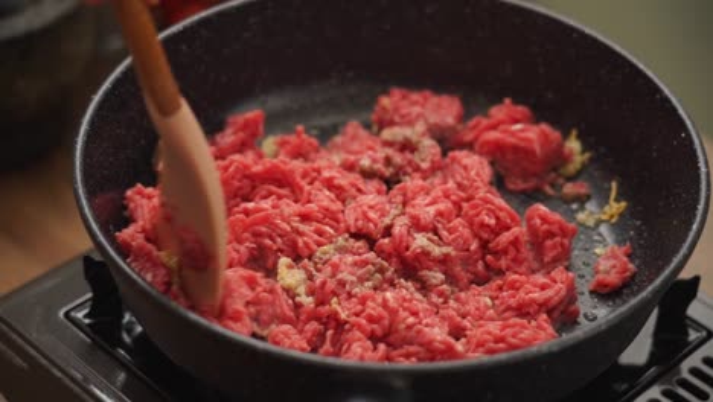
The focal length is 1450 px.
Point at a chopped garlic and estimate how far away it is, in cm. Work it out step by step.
Pixel: (576, 156)
Opposite edges: (572, 175), (576, 130)
Apparent size = √((576 − 572)² + (175 − 130)²) = 45 px
True size ≈ 2.1 cm
Depth = focal length × true size ÷ apparent size = 1450 × 2.1 ÷ 45 = 67.7 cm
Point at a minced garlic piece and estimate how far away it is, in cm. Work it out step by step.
Pixel: (605, 212)
Opposite edges: (582, 224), (625, 201)
Apparent size = √((625 − 582)² + (224 − 201)²) = 49 px
True size ≈ 2.2 cm
Depth = focal length × true size ÷ apparent size = 1450 × 2.2 ÷ 49 = 65.1 cm
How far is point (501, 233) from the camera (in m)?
0.611
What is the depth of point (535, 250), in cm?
62.0
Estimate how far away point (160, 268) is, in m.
0.574
